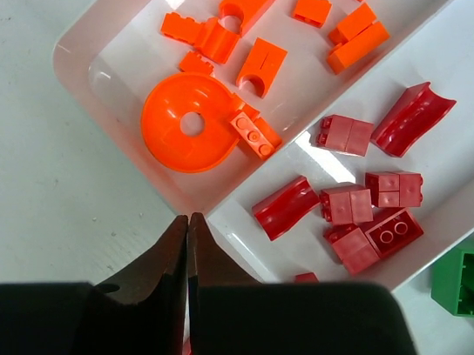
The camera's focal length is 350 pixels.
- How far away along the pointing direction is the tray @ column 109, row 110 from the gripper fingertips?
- 6.6 cm
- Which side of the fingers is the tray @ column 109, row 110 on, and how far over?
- left: 4.4 cm
